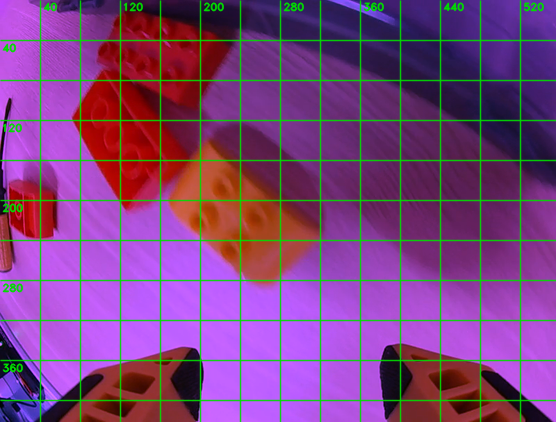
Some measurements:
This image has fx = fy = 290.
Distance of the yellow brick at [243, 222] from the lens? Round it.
0.11 meters.
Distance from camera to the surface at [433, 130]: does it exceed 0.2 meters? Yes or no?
No.
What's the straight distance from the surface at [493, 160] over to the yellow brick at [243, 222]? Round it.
0.11 meters.
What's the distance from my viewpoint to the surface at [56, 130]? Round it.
0.14 meters.
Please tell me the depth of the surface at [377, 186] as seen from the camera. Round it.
0.12 meters.
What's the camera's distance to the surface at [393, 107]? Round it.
0.11 meters.
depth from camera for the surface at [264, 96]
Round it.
0.12 meters.
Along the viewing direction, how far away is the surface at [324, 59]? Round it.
0.11 meters.
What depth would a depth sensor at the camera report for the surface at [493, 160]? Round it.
0.10 meters.
